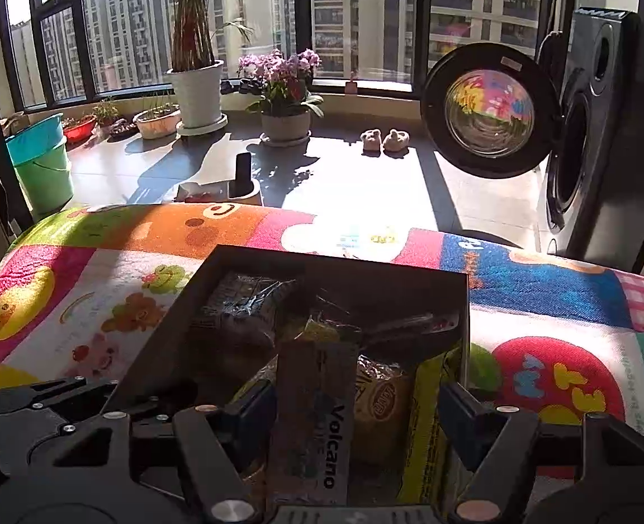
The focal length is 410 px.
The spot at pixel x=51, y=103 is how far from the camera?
approx. 10.1 ft
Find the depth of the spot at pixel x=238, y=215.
approx. 1.6 ft
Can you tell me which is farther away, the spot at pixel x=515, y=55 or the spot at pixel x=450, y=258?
the spot at pixel x=515, y=55
